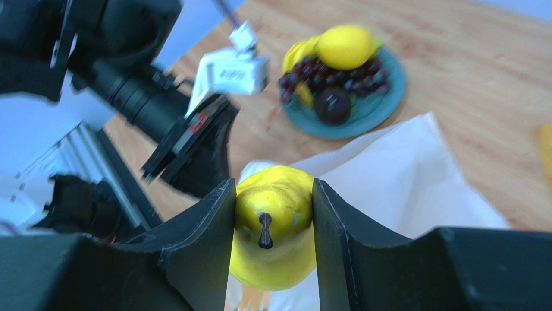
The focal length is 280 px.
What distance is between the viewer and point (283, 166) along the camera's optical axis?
156mm

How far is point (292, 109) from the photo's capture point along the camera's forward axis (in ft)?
1.68

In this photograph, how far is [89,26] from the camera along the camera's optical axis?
210 millimetres

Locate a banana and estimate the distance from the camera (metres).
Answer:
[296, 55], 0.487 metres

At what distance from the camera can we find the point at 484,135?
0.42 metres

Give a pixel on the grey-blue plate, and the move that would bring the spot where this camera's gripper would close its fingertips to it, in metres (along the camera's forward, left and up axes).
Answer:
(384,103), offset (0.316, -0.188, 0.102)

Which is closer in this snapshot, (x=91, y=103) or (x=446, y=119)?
(x=446, y=119)

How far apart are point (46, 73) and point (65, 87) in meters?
0.51

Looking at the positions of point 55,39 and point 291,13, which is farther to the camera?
point 291,13

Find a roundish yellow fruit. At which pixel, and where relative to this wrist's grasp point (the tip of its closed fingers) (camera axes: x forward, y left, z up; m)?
(274, 223), offset (-0.025, -0.002, -0.014)

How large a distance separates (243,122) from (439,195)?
358 millimetres

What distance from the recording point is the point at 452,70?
0.47 metres

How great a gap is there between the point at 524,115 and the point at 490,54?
4.92 inches

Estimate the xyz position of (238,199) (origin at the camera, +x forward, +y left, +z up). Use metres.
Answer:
(0.137, 0.017, -0.022)

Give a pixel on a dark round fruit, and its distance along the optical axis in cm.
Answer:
(332,106), 43.7 cm

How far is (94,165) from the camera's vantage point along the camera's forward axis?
61.3 cm

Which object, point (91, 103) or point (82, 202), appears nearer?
point (82, 202)

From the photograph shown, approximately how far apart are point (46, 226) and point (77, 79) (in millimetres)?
281

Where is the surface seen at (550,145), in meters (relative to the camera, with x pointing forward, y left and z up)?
(0.379, -0.382, 0.012)

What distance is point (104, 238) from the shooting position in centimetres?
50.1

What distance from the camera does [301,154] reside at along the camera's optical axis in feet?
1.60
